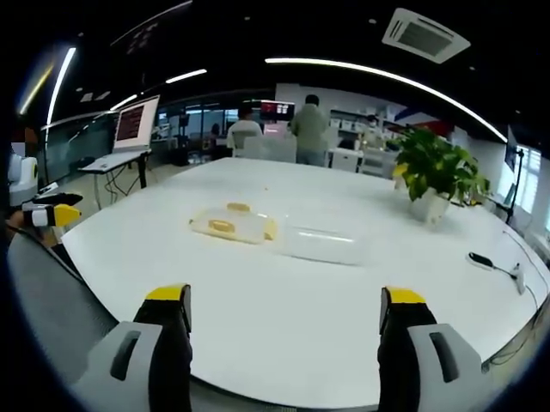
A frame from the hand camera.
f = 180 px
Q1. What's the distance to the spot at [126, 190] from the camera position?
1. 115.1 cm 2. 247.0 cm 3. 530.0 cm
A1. 2

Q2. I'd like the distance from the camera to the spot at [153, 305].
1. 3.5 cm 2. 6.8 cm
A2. 2

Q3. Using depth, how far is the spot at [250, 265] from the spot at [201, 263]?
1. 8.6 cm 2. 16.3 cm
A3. 1

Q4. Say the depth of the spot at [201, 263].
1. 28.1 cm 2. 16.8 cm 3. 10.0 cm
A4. 1

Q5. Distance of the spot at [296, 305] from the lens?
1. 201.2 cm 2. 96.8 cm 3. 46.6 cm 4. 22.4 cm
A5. 4

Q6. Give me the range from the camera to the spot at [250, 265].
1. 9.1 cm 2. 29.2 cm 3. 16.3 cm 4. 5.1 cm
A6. 2

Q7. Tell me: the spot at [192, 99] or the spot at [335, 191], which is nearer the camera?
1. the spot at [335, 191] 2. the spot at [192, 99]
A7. 1

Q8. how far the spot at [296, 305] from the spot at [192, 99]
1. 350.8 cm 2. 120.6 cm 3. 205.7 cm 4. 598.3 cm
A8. 4

